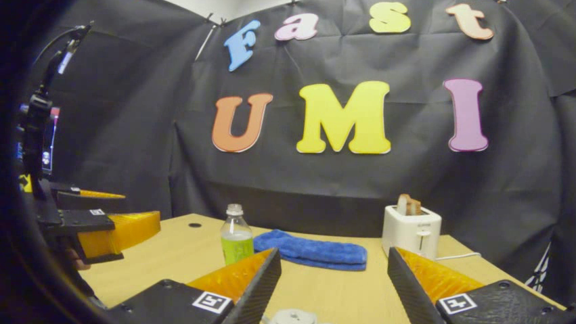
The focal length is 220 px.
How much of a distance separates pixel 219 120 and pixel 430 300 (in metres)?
1.06

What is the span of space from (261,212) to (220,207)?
0.747 ft

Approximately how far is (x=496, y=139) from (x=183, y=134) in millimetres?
1387

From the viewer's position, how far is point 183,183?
1.05 meters

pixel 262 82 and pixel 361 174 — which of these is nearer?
pixel 361 174

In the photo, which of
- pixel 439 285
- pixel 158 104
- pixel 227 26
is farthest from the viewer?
pixel 227 26

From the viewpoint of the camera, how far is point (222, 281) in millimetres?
102

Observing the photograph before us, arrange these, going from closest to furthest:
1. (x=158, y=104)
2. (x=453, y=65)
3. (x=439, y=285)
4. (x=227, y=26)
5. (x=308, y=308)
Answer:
(x=439, y=285) < (x=308, y=308) < (x=453, y=65) < (x=158, y=104) < (x=227, y=26)

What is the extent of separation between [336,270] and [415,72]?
2.627 ft

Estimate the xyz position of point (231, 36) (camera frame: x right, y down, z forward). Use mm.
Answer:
(-409, -866, 1121)

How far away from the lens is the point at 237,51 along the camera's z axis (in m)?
1.06

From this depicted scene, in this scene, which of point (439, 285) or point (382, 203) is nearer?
point (439, 285)

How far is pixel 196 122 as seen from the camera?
1054mm

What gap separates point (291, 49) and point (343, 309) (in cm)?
109.2

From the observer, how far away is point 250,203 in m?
0.87

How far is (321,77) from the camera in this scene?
2.671ft

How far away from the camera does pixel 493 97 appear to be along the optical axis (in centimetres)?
45.9

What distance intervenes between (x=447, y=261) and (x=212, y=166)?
0.99 m

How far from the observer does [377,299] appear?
325 mm

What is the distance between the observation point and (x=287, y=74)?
888 millimetres

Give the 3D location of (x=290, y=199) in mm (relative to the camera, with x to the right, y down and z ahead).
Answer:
(4, 159, 799)

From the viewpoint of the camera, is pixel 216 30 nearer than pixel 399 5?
No

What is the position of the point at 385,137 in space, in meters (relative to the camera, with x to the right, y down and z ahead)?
(0.328, -0.094, 0.678)
